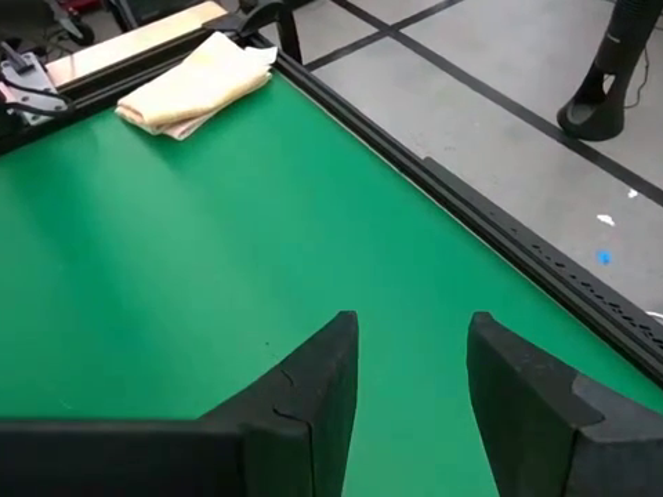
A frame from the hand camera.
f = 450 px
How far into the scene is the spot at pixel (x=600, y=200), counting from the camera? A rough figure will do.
around 60 inches

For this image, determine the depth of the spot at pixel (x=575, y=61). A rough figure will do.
around 79 inches

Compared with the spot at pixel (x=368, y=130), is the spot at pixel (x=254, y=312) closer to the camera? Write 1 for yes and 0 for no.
1

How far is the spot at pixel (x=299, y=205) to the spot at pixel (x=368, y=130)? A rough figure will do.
around 5 inches

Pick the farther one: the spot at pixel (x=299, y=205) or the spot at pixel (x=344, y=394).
the spot at pixel (x=299, y=205)

